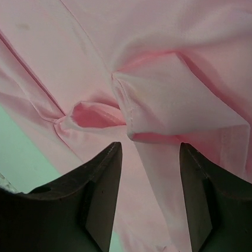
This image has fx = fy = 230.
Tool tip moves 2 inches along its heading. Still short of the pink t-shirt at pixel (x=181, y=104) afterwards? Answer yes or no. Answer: no
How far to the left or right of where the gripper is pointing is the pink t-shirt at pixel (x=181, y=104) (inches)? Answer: 0.8 right
